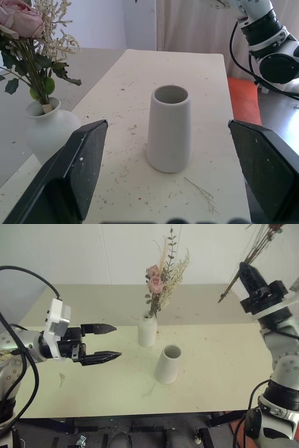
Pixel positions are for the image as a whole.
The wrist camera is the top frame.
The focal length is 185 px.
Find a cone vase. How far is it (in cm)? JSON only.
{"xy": [169, 128], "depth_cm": 26.1}
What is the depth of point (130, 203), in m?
0.28
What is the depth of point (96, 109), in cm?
46.5
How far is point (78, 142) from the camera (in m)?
0.07
